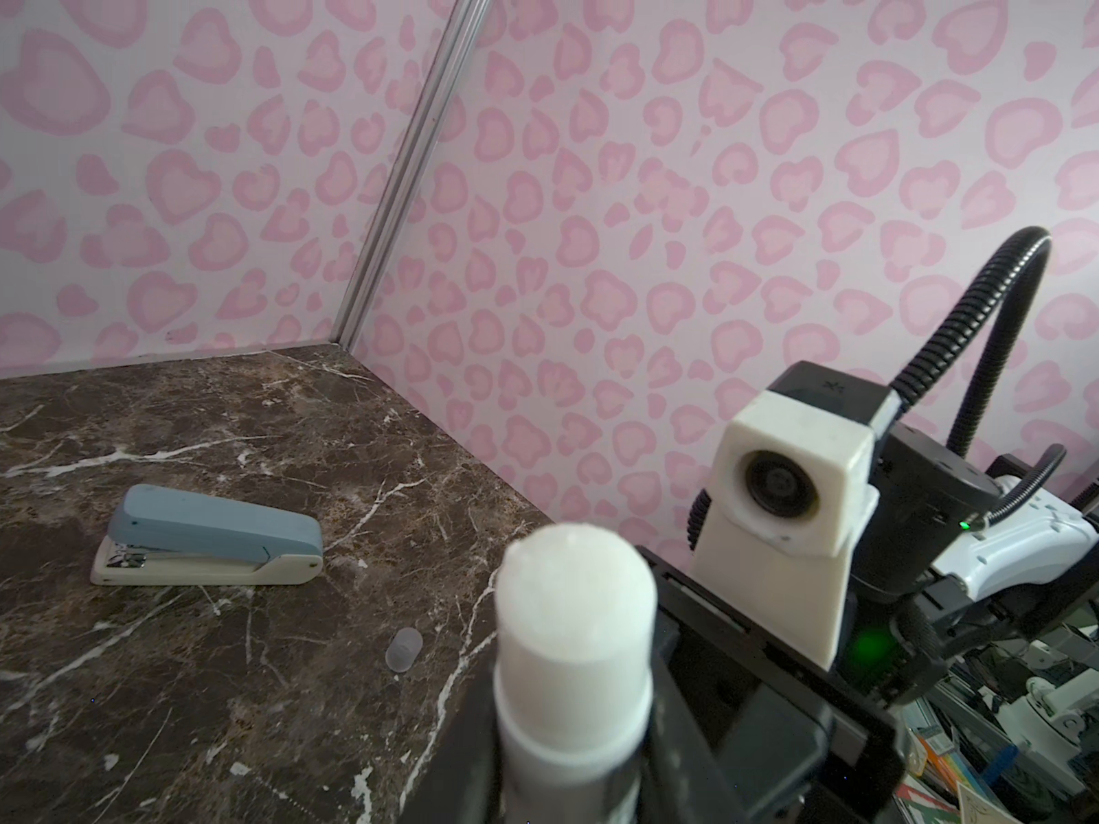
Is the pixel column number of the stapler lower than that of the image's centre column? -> Yes.
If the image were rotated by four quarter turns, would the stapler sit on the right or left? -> Left.
